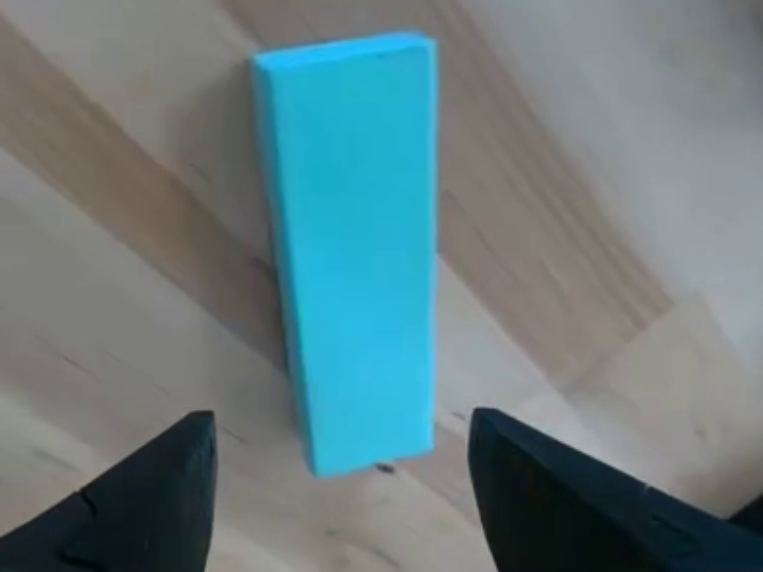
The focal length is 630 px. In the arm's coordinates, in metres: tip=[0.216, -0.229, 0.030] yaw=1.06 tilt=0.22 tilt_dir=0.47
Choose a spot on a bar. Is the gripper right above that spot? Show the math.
Bar: at (347, 246)
Spot straight below the gripper: (322, 364)
Gap right in the image: about 0.004 m
Gap up in the image: about 0.026 m
Image right, in the arm's axes = (cos(yaw), sin(yaw)) = (cos(1.06), sin(1.06)) = (0.489, 0.872)
Image up, in the arm's axes = (-sin(yaw), cos(yaw)) = (-0.872, 0.489)
Move = gap right * image right + gap up * image up = 0.004 * (0.489, 0.872) + 0.026 * (-0.872, 0.489) = (-0.021, 0.016) m
Goal = tip + move = (0.216, -0.229) + (-0.021, 0.016) = (0.195, -0.213) m
Distance to move = sqrt((-0.021)^2 + 0.016^2) = 0.026 m
Lined up (within 0.02 m)? 0.026 >= 0.02, so no
